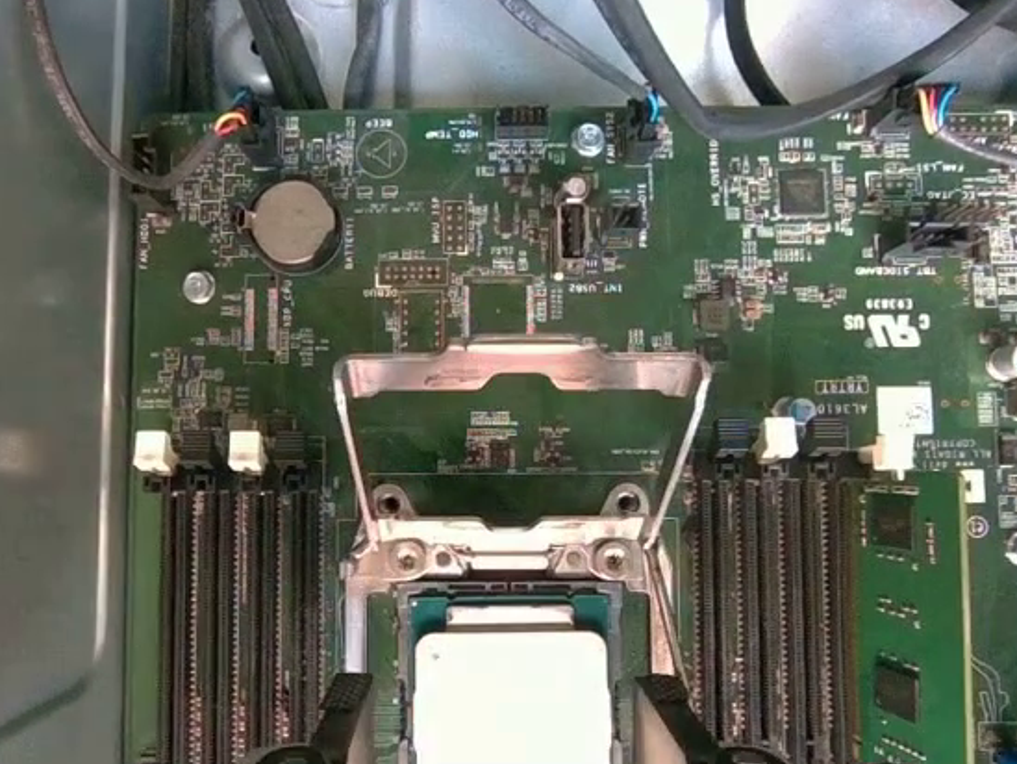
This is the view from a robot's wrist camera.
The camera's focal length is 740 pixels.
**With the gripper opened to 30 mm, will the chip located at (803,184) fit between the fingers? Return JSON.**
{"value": true}

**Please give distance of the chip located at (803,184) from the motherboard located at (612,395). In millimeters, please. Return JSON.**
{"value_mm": 69}

